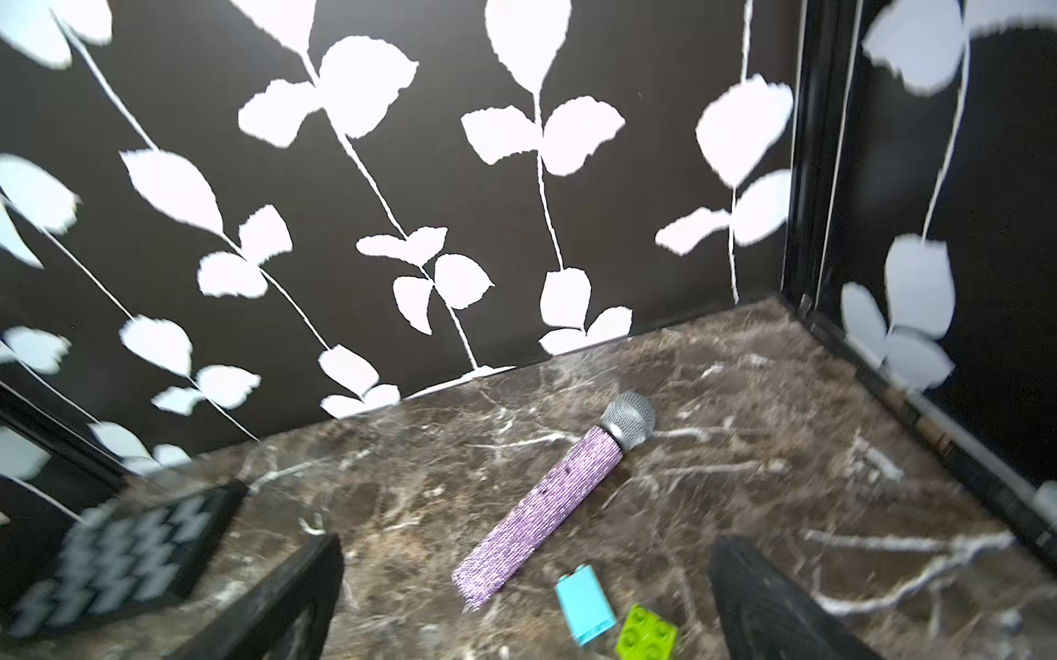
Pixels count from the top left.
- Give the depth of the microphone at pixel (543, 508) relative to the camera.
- Around 13.1 in.
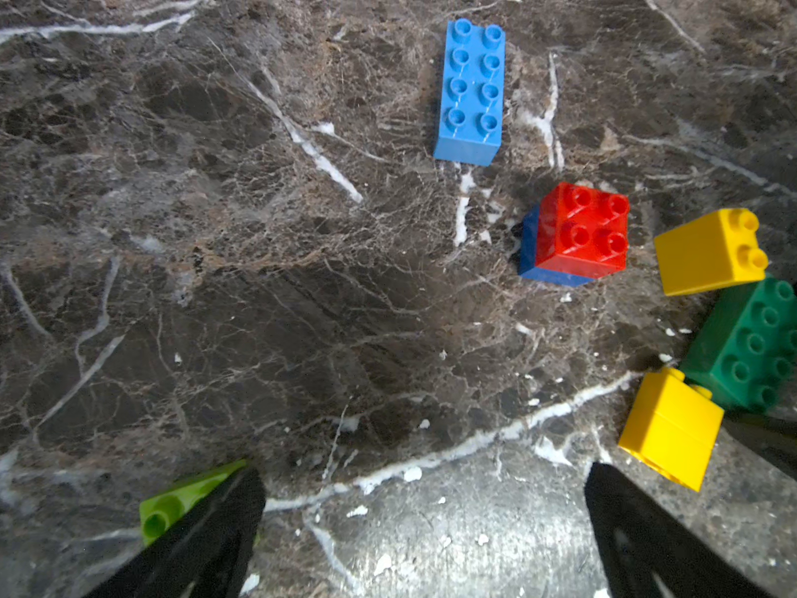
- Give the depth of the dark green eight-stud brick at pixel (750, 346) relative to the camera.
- Around 6.4 in.
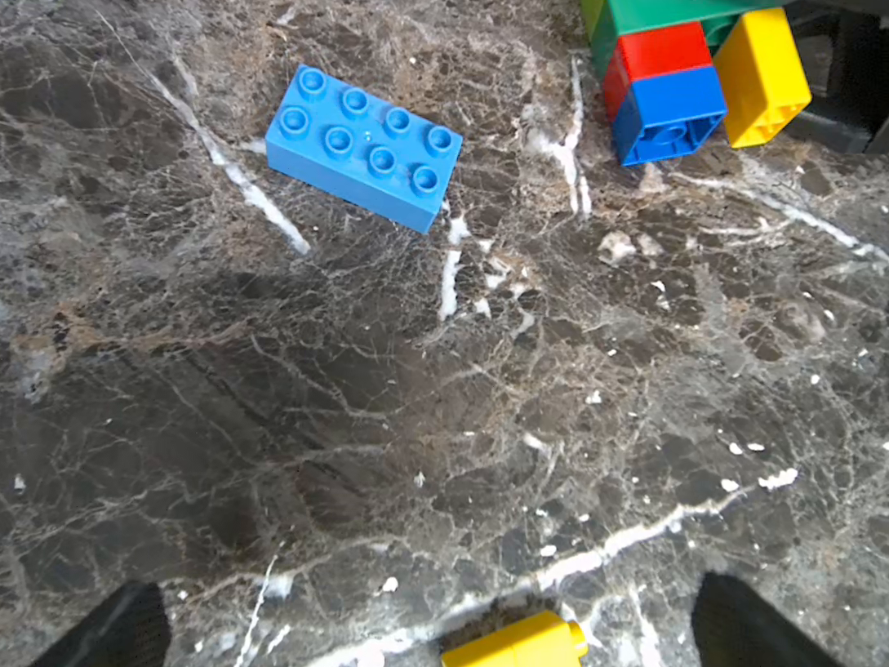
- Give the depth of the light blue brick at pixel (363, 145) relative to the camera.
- Around 7.5 in.
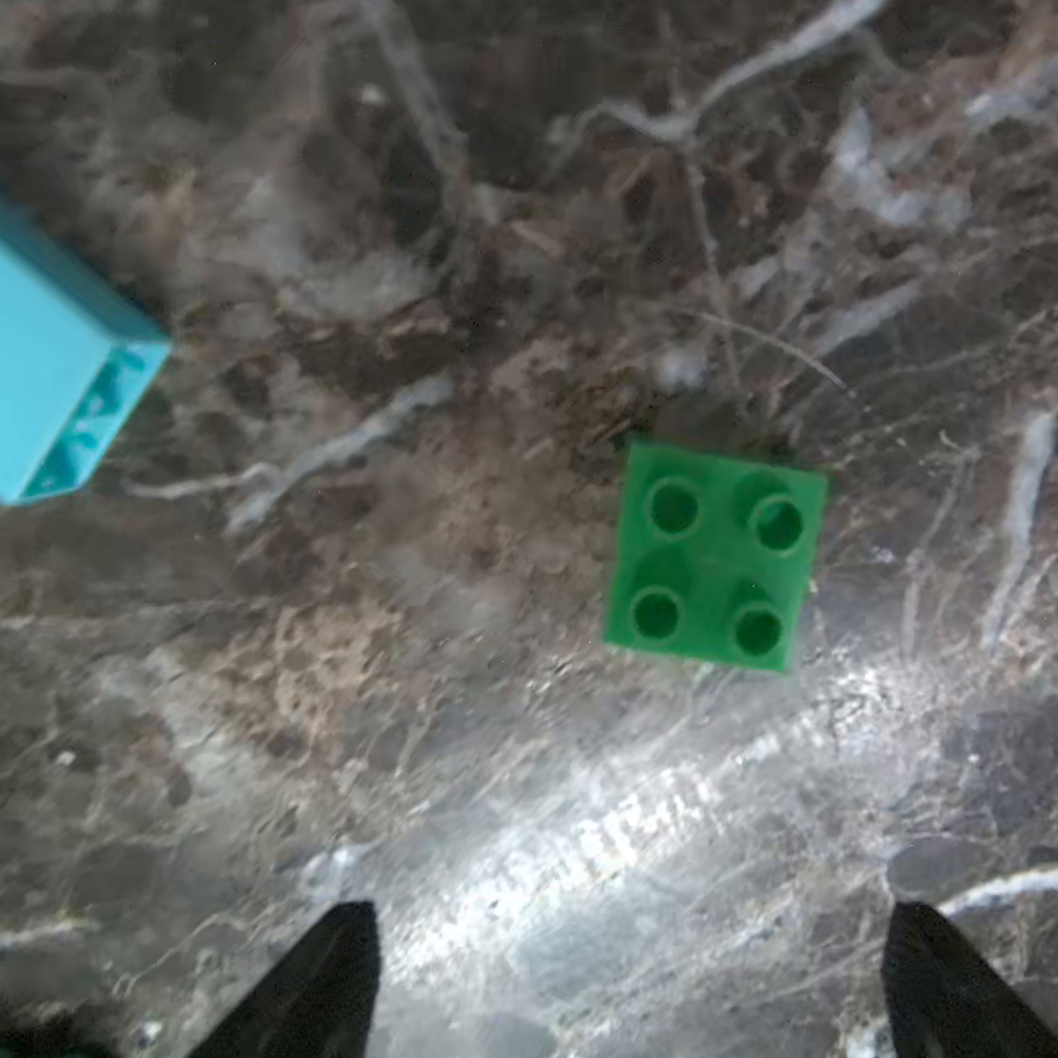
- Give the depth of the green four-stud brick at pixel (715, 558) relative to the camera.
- Around 4.3 in.
